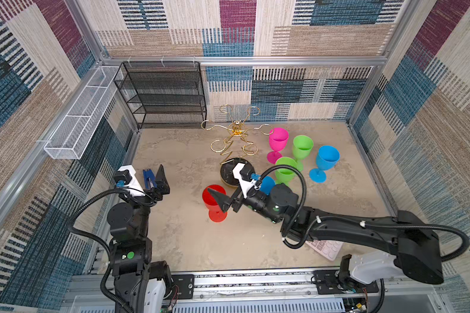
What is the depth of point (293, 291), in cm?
74.2
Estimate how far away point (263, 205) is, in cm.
59.8
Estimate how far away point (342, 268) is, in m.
0.672
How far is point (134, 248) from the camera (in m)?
0.533
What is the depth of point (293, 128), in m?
1.207
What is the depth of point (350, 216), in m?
0.507
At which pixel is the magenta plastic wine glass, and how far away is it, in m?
(278, 139), 0.949 m
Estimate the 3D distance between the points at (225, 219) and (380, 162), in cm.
75.3
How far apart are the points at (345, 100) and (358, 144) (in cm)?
24.4
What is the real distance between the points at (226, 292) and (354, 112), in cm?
103.9
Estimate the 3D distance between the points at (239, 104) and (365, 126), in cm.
65.4
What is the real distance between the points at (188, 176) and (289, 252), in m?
0.525
